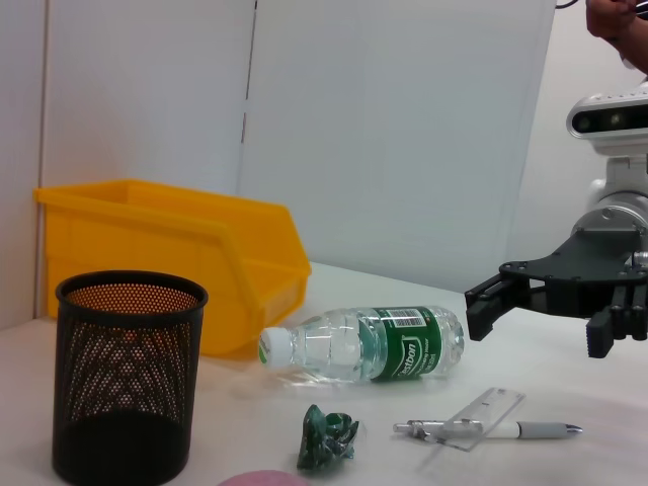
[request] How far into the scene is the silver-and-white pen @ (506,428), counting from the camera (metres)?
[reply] Approximately 0.458 metres.
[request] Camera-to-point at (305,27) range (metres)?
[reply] Approximately 0.854 metres.
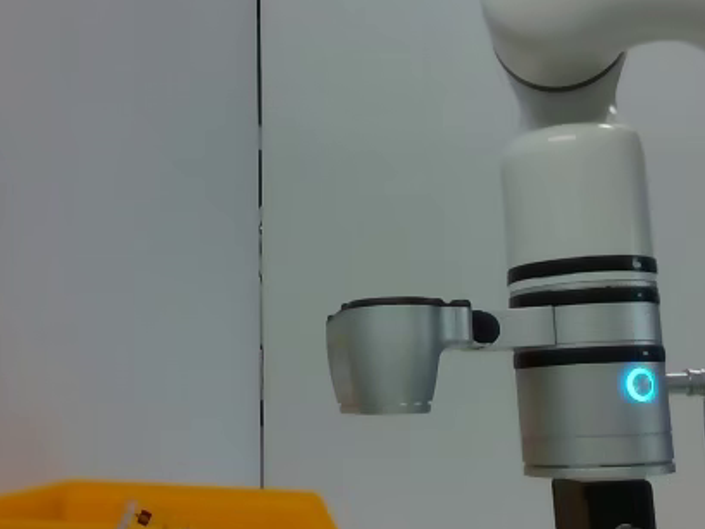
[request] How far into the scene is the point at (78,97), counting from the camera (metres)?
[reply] Approximately 0.705 metres.
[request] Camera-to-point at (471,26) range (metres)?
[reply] Approximately 0.887 metres.
